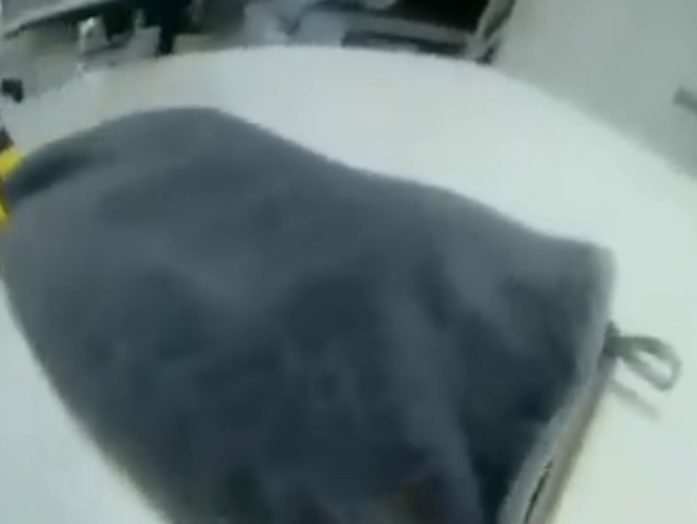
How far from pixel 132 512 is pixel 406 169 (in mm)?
300

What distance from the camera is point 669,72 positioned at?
189.9 centimetres

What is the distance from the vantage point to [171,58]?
64.3cm

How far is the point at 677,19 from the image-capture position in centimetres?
175.5

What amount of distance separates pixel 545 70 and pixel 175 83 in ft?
8.474

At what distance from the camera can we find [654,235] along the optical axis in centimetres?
35.7

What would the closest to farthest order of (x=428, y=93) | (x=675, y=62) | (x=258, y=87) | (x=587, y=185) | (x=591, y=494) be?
(x=591, y=494), (x=587, y=185), (x=258, y=87), (x=428, y=93), (x=675, y=62)

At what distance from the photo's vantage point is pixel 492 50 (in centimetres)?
258.8

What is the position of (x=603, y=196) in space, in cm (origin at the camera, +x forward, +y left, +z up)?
(40.6, -26.2, 8.1)

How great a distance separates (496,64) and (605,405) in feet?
9.599

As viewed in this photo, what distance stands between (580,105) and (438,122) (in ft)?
7.984

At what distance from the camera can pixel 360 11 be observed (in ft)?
6.999

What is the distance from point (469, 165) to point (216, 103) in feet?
0.899

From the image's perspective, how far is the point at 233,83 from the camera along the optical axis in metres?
0.515

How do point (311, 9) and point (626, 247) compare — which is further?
point (311, 9)

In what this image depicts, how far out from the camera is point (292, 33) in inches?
87.31

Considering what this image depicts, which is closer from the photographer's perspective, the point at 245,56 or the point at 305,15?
the point at 245,56

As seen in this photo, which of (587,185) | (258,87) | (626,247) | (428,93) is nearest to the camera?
(626,247)

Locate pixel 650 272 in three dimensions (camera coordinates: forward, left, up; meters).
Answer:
(0.288, -0.236, 0.001)

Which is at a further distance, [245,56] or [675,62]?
[675,62]

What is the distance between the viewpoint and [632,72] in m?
2.069

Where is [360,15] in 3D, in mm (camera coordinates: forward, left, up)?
(2044, 42, 1293)

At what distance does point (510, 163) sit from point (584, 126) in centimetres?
44.2
